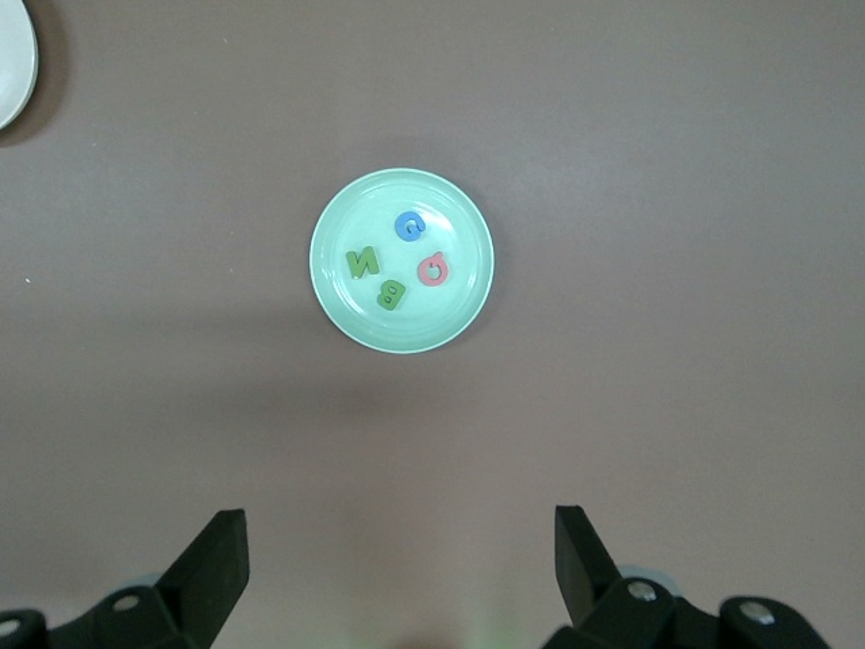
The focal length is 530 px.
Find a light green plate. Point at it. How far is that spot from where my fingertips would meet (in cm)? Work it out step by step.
Where the fingertips would meet: pixel (401, 517), depth ~ 16.4 cm
Light green plate: pixel (400, 250), depth ~ 58.1 cm
Forward = object depth - fingertip depth = 58.1 - 16.4 = 41.7 cm
Right of the fingertips ~ -2.8 cm
Down from the fingertips ~ -14.4 cm
Total distance = sqrt(forward**2 + right**2 + down**2) = sqrt(41.7**2 + (-2.8)**2 + (-14.4)**2) = 44.2 cm
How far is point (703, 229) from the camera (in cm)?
57.5
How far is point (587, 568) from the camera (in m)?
0.115
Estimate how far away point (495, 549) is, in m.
0.643
